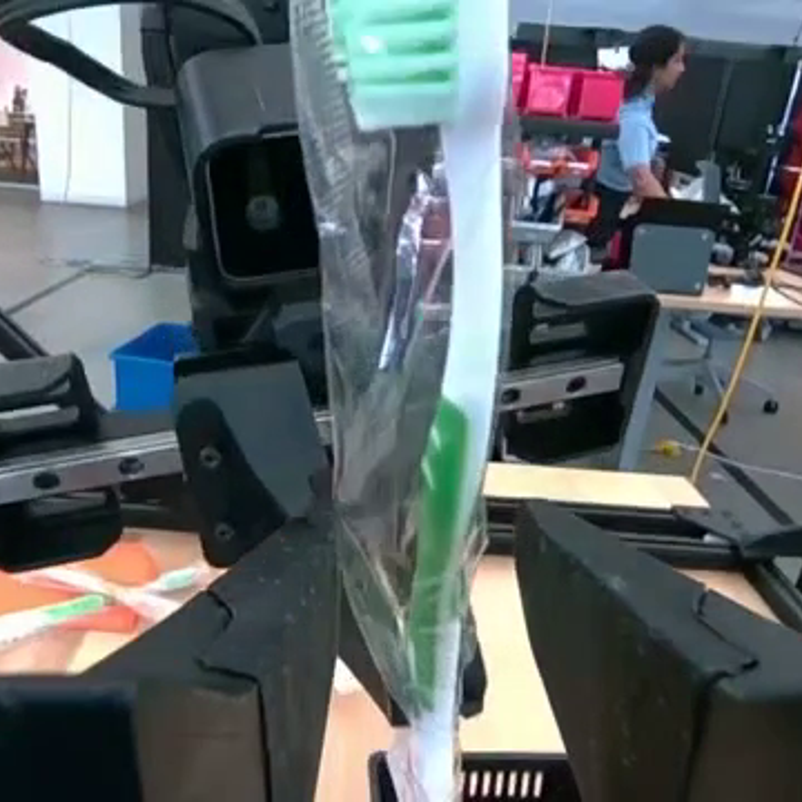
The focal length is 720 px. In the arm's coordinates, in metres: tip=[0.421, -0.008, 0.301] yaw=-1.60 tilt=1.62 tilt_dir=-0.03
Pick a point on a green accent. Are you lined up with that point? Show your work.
Green accent: pixel (444, 533)
Where the gripper would land if lowered vertically: (408, 667)
Offset right in the image ≈ 0.001 m
Offset up in the image ≈ -0.010 m (measured parallel to the ground, though from here the point appears above the landing spot)
Image right, in the arm's axes = (cos(yaw), sin(yaw)) = (cos(-1.60), sin(-1.60)) = (-0.029, -1.000)
Image up, in the arm's axes = (-sin(yaw), cos(yaw)) = (1.000, -0.029)
Move = offset right · image right + offset up · image up = 0.001 · (-0.029, -1.000) + (-0.010) · (1.000, -0.029) = (-0.010, -0.001) m
Target = tip + move = (0.421, -0.008) + (-0.010, -0.001) = (0.411, -0.009) m
Distance to move = √((-0.010)² + (-0.001)²) = 0.010 m
Lined up (within 0.02 m)? 0.010 < 0.02, so yes
